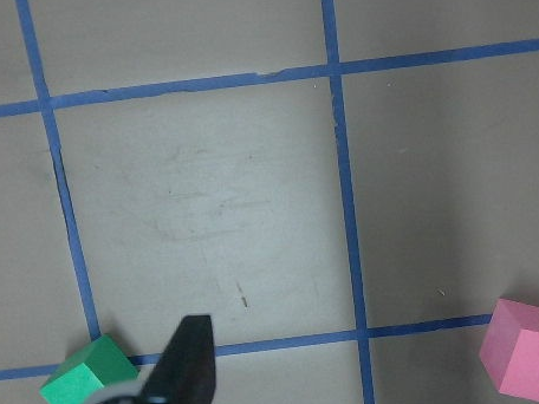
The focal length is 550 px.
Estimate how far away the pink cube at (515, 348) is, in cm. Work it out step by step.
True span ≈ 8.0 cm
Endpoints: (514, 301), (516, 395)
Span in pixels = √((516 − 514)² + (395 − 301)²) = 94 px
Depth = focal length × true span / span in pixels = 550 × 8.0 / 94 = 46.8 cm
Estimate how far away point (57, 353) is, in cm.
49.8
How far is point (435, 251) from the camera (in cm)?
48.9
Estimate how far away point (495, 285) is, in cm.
49.7
